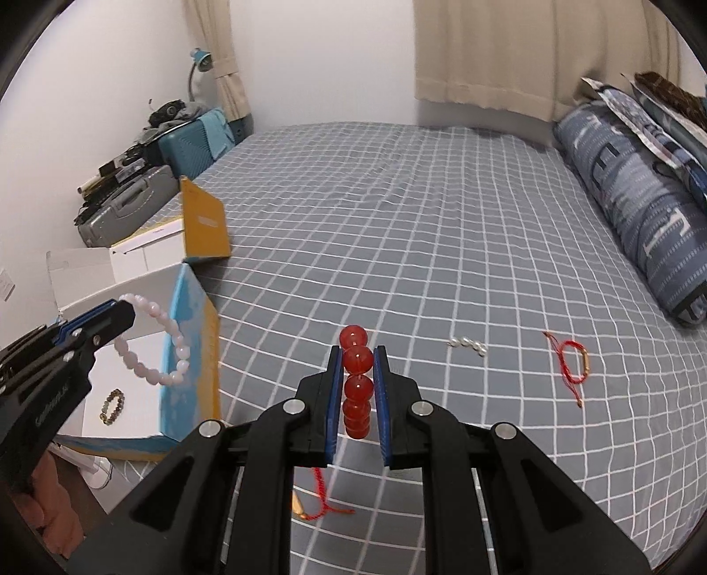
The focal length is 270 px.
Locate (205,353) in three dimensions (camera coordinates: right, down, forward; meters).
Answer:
(-0.204, 0.086, 0.308)

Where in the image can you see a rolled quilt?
(641,208)

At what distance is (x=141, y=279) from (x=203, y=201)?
17.0cm

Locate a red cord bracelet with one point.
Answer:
(572, 361)

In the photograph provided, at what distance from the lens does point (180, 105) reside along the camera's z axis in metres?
0.823

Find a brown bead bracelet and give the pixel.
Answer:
[113, 405]

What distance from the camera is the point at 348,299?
1.358 ft

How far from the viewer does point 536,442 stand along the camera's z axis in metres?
0.228

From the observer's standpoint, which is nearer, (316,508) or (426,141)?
(316,508)

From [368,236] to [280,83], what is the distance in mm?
1039

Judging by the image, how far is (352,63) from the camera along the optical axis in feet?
2.789

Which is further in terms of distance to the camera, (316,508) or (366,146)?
(366,146)

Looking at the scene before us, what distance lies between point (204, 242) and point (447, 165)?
2.394 ft

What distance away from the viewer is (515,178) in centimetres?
70.8

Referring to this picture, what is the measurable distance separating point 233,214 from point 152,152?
2.219 feet

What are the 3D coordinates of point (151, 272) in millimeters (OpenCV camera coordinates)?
(-294, -22, 299)

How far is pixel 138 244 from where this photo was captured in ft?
1.555

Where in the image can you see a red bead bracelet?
(357, 385)

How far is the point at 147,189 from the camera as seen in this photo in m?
0.758

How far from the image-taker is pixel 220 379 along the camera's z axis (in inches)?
12.77

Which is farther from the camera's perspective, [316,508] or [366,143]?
[366,143]

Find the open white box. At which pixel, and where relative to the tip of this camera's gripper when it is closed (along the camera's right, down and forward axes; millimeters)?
[133,345], offset (-410, 67, 224)
